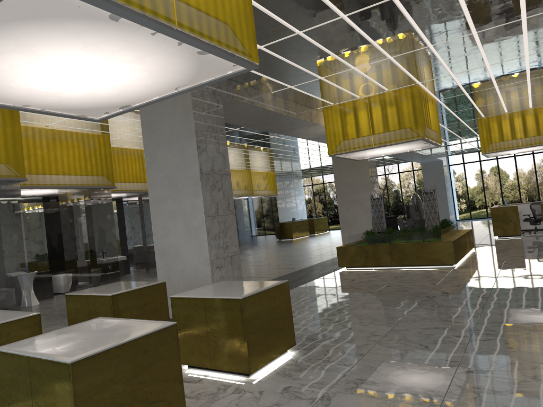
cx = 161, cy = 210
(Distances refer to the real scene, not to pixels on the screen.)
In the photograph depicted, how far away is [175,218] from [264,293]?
4.37 meters

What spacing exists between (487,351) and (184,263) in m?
5.96

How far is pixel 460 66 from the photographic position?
42.3 ft

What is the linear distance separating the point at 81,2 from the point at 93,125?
38.7 ft

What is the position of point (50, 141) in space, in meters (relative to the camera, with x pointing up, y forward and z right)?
(2.25, 14.86, -3.63)

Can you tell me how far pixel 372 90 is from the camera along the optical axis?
14.6 m

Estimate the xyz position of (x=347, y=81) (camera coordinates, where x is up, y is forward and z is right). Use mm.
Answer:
(3770, 13266, 5468)

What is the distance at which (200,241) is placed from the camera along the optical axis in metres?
10.4

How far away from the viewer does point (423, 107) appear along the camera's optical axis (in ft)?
48.4

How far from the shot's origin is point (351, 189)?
2149 centimetres

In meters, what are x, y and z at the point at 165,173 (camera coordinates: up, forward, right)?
(0.89, 10.97, 0.10)

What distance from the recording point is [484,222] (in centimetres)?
3404

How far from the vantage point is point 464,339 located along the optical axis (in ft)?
23.2

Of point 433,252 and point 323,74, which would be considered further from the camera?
point 433,252

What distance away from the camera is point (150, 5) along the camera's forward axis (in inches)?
164

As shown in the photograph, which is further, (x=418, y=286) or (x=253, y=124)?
(x=253, y=124)

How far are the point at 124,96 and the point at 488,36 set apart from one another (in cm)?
957

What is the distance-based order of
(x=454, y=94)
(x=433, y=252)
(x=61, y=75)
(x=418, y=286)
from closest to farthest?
(x=61, y=75)
(x=418, y=286)
(x=433, y=252)
(x=454, y=94)

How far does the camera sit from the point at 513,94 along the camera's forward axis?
17358mm

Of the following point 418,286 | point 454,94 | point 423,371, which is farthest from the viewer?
point 454,94

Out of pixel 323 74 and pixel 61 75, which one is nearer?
pixel 61 75

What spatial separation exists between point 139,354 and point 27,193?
12.6 meters

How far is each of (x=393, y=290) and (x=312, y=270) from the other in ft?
18.2
